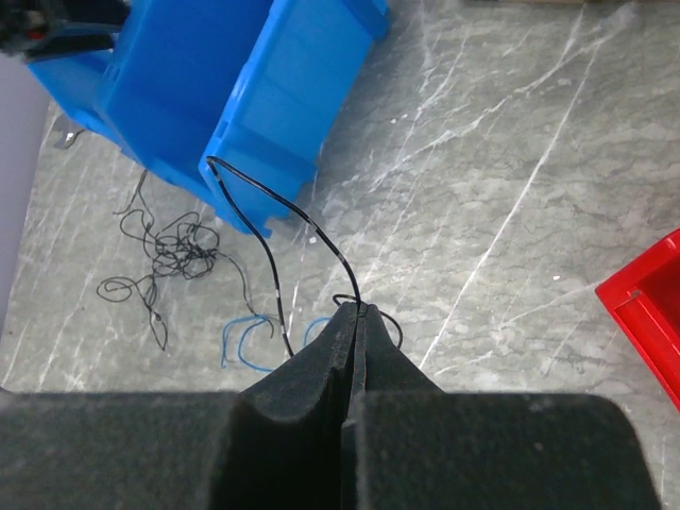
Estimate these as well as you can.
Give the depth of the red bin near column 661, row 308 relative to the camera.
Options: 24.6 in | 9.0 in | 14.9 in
9.0 in
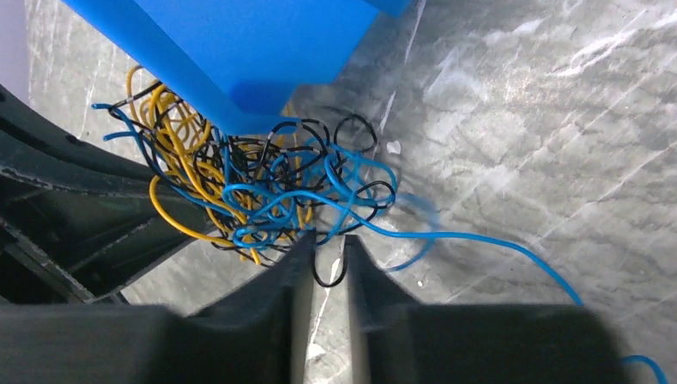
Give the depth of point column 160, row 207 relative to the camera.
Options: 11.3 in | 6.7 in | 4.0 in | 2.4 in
6.7 in
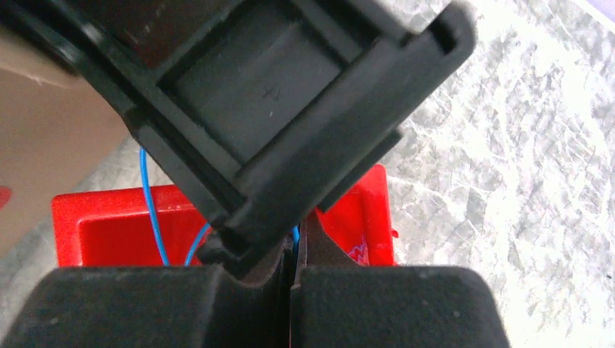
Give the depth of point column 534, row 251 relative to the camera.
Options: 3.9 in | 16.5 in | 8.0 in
8.0 in
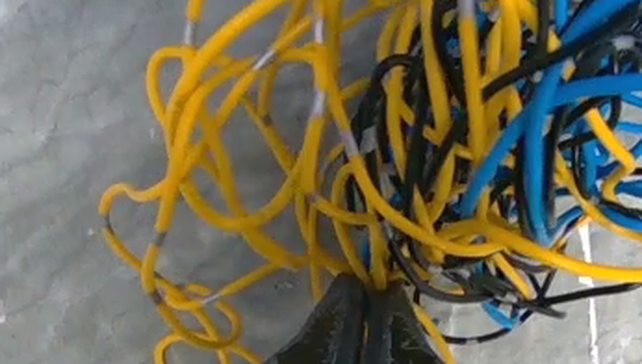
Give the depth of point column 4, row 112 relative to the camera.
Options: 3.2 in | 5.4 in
5.4 in
